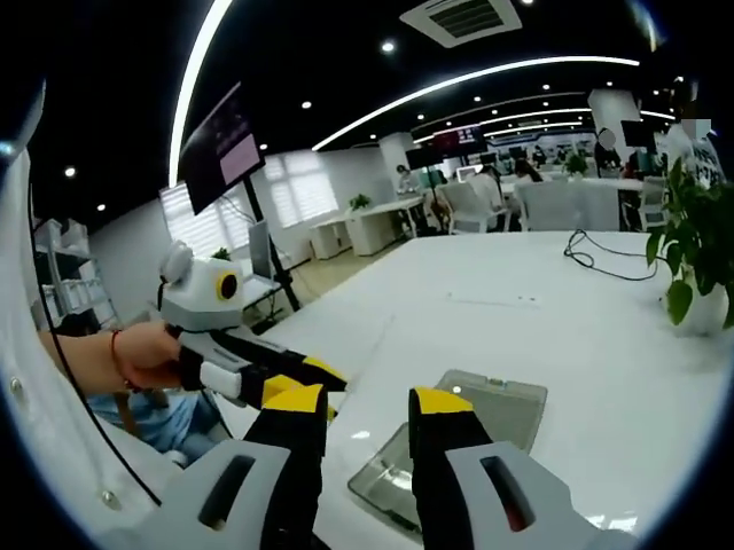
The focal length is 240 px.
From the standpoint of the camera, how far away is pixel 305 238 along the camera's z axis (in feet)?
17.237

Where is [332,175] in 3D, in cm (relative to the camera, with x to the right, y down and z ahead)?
(-89.2, -263.4, 565.3)

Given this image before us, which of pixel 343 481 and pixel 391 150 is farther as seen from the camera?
pixel 391 150

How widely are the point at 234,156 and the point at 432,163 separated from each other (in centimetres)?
332.8

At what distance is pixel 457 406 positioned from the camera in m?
0.084

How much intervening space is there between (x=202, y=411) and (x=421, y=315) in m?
1.023

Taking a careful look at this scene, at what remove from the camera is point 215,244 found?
406.9cm

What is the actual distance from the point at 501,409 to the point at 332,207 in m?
5.860

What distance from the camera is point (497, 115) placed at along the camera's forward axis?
14.852 feet

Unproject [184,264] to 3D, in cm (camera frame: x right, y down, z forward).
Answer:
(-15.3, -1.4, 16.0)

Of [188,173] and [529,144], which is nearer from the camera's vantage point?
[188,173]

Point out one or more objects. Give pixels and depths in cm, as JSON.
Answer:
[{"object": "box", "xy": [513, 417], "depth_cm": 23.1}]

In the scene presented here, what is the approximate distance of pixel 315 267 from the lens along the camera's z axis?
4.665 meters

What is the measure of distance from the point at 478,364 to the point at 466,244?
0.726 metres

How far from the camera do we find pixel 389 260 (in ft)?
3.583

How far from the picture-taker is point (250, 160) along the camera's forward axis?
652 mm

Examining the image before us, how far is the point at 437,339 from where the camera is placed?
0.477 metres

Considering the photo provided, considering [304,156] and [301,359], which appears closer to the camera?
[301,359]
